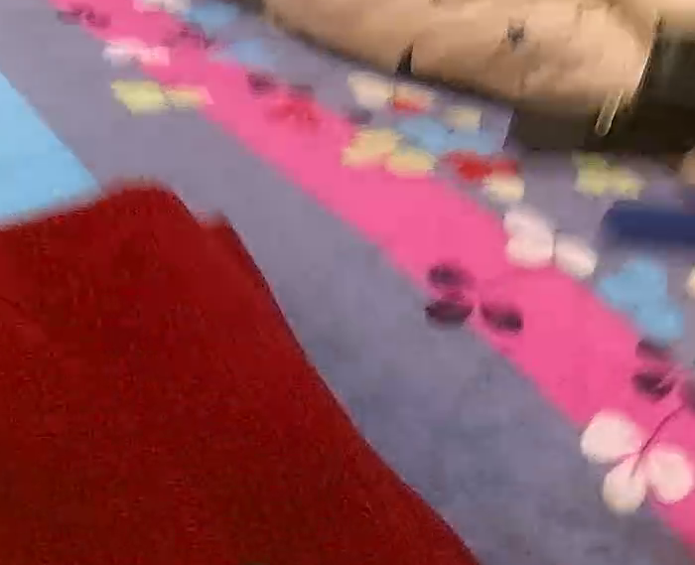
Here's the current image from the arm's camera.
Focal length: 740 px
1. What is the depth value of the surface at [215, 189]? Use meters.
Roughly 0.466 m.
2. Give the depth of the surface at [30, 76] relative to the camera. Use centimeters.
The depth is 58.0 cm.
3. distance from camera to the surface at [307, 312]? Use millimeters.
376 mm from the camera.
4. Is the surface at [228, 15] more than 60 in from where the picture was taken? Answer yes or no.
No.
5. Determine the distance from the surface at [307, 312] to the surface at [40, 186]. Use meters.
About 0.197 m.
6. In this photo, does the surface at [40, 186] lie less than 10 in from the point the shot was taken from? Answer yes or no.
No.
